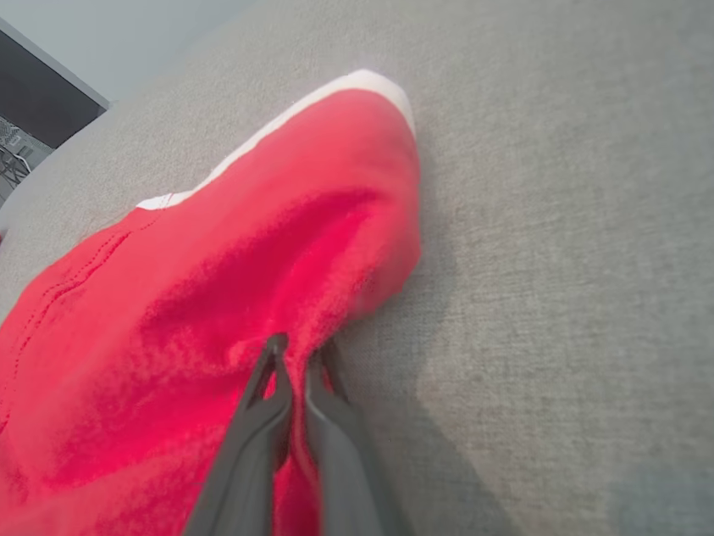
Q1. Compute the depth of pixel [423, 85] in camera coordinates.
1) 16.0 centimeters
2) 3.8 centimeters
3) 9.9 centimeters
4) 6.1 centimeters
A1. 1) 16.0 centimeters

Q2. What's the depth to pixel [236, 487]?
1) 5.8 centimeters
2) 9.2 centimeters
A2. 1) 5.8 centimeters

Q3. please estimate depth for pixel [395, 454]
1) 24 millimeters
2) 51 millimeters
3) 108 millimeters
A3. 3) 108 millimeters

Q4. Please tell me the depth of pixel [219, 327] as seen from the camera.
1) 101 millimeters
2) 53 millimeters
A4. 1) 101 millimeters

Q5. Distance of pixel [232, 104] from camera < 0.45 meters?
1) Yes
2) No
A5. 1) Yes

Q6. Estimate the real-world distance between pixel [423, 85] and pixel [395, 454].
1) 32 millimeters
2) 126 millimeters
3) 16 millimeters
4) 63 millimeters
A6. 2) 126 millimeters

